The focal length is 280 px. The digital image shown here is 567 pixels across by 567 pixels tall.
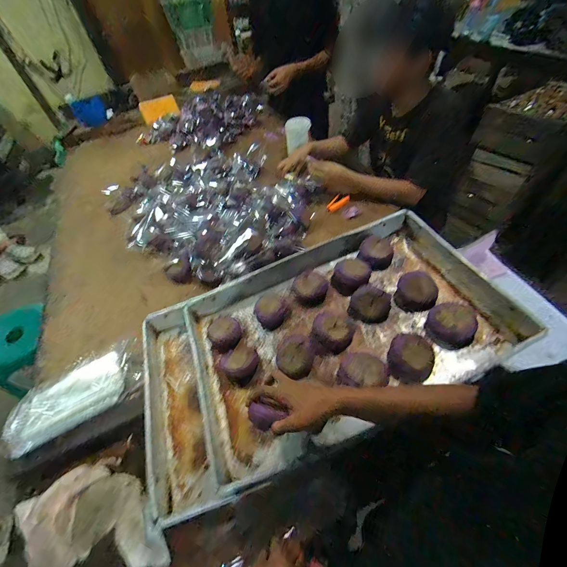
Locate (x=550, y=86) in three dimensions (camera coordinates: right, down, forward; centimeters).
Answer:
(141.9, -104.3, 150.5)

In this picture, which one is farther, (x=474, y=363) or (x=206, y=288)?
(x=206, y=288)

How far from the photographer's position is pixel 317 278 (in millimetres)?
709

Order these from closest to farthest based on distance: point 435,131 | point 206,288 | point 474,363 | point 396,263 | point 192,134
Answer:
1. point 474,363
2. point 396,263
3. point 206,288
4. point 435,131
5. point 192,134

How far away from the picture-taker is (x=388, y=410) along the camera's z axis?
1.355 ft

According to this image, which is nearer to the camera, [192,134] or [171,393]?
[171,393]

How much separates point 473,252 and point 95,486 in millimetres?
1013

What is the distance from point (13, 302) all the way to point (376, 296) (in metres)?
2.37

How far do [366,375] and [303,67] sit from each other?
4.881 ft

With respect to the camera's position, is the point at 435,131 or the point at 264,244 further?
the point at 435,131

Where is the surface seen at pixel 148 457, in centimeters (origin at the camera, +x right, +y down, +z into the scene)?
(-23.6, 30.6, 49.8)

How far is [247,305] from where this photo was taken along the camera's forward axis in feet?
2.36

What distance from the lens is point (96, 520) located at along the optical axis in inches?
17.28

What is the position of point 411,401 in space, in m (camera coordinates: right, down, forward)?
(0.185, 0.170, 0.409)

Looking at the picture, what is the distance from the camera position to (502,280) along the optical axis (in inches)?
28.52

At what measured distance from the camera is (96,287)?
3.197 feet

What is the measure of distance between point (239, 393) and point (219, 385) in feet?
0.17

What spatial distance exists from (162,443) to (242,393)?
0.571ft

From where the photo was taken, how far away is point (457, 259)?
0.61 meters

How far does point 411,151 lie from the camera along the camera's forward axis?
1.19m

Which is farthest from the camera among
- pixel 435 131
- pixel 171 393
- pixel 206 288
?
pixel 435 131

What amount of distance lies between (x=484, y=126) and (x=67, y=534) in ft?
4.99

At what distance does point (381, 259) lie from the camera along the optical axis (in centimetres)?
70.8
